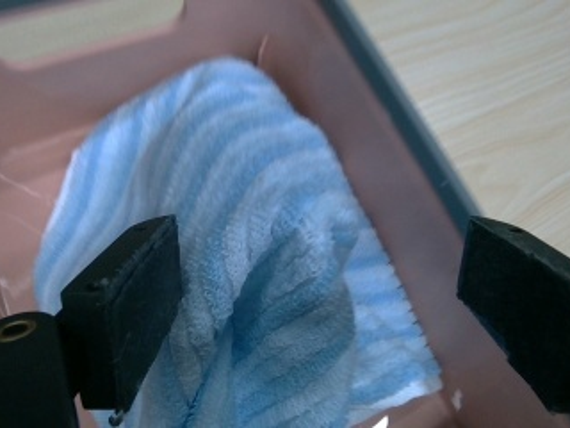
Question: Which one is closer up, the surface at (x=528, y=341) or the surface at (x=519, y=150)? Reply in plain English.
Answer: Of the surface at (x=519, y=150) and the surface at (x=528, y=341), the one nearer the lens is the surface at (x=528, y=341).

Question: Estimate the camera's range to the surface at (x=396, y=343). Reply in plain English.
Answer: From the viewpoint of this photo, the surface at (x=396, y=343) is 19.6 centimetres away.

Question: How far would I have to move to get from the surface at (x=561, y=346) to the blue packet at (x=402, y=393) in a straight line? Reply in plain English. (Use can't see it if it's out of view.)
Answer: can't see it

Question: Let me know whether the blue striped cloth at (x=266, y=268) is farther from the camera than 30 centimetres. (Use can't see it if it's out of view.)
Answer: No

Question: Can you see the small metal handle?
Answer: No

